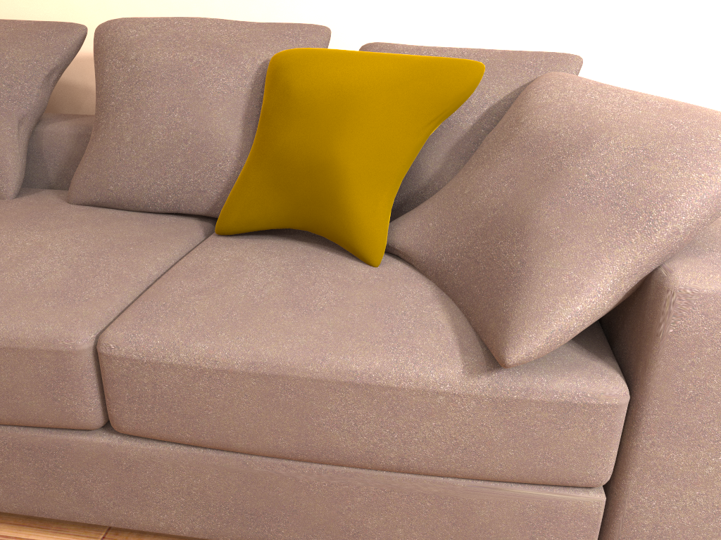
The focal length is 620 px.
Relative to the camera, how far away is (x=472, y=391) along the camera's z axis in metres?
1.13

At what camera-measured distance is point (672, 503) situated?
3.84ft

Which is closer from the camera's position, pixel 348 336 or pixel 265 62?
pixel 348 336

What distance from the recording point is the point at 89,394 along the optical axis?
127cm

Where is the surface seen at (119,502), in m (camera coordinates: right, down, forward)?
(-0.53, 0.51, 1.37)

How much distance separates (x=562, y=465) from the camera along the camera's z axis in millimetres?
1165

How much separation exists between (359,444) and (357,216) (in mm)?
537

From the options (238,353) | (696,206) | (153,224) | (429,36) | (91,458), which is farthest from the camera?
(429,36)

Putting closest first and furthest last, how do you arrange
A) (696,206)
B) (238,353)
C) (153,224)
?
(696,206) → (238,353) → (153,224)

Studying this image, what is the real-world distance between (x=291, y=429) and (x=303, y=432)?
3cm

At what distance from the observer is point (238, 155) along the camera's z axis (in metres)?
1.78

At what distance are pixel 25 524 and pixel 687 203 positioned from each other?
1580 millimetres

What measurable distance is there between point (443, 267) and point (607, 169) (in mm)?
399

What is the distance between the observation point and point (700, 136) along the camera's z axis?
1.09 meters

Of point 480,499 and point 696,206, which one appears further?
point 480,499

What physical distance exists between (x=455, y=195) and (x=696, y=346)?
60 cm

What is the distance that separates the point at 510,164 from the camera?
52.2 inches

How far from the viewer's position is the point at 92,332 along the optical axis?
125 cm

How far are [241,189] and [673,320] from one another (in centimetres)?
110

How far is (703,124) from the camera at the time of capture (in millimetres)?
1116

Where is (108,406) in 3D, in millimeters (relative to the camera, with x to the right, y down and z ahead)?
(-518, 281, 1282)

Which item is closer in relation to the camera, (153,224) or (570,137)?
(570,137)

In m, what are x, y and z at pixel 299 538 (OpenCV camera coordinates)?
(-0.13, 0.58, 1.34)
